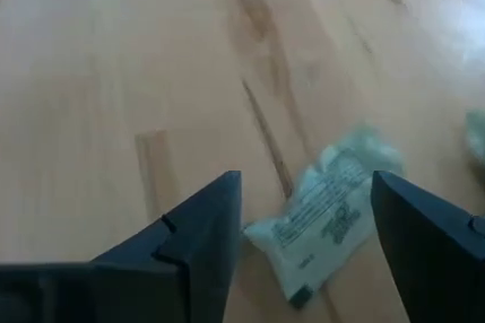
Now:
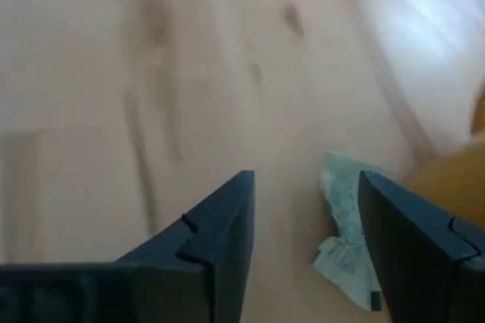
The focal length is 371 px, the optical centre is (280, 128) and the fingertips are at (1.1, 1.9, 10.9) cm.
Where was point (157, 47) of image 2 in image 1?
[263, 39]
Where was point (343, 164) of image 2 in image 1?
out of view
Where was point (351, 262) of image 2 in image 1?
out of view
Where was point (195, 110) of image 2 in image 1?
[311, 90]
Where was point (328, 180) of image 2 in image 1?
[477, 143]
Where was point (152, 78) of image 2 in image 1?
[262, 67]
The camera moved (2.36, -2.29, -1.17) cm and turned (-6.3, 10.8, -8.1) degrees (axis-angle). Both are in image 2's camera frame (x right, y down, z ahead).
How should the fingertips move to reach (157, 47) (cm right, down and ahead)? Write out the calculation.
In image 1: (263, 39)
Lens distortion: small
Corrected for the turn = (263, 39) rotated by (6.3, -10.8, 8.1) degrees = (206, -15)
Parallax in y = -15 - 47 = -62 px
Pixels from centre = -15 - 128 = -143 px
Depth = (focal length × move down - pixels from centre × move ahead) / parallax = (371 × (-2.29) - (-143) × (-1.17)) / (-62) = (-849.59 - 167.31) / (-62) = -1016.9 / (-62) = 16.4 cm
Right of the camera = (x - centre x) × depth / focal length = (157 - 280) × 16.4 / 371 = -5.4 cm
Down from the camera = (y - centre y) × depth / focal length = (47 - 128) × 16.4 / 371 = -3.6 cm
From the fingertips = (right, down, depth) - fingertips = (-5.4, -3.6, 16.4) - (1.1, 1.9, 10.9) = (-6.5, -5.5, 5.5) cm
Is that point where the fingertips would close? no
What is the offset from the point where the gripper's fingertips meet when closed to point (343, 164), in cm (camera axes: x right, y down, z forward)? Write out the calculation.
In image 1: out of view, so can't triangulate
Depth by eye ≈ 15.3 cm
Right of the camera = (x - centre x) × depth / focal length = (343 - 280) × 15.3 / 371 = 2.6 cm
Down from the camera = (y - centre y) × depth / focal length = (164 - 128) × 15.3 / 371 = 1.5 cm
From the fingertips = (right, down, depth) - fingertips = (2.6, 1.5, 15.3) - (1.1, 1.9, 10.9) = (1.5, -0.4, 4.4) cm
Is that point where the fingertips would close? no
